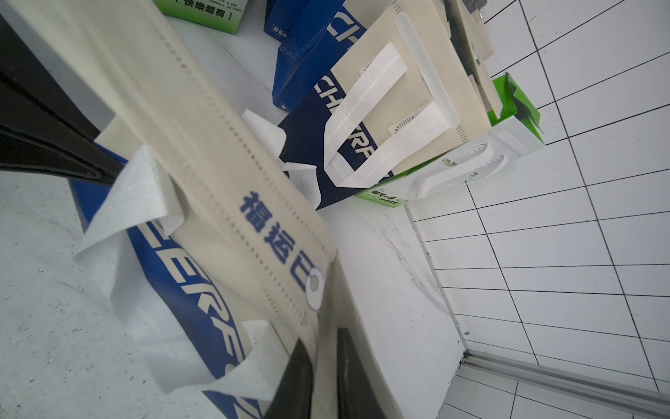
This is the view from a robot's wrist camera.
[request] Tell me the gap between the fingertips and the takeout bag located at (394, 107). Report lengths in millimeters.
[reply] Around 189 millimeters.
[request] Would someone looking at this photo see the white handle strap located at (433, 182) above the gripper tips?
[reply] Yes.
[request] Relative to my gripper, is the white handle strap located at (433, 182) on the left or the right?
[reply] Right.
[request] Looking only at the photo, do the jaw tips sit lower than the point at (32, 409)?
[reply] No.
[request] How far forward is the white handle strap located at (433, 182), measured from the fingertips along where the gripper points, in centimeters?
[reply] Around 28.0 centimeters.
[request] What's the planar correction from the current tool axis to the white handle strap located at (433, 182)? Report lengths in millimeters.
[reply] 164 millimeters to the right; 39 millimeters down.
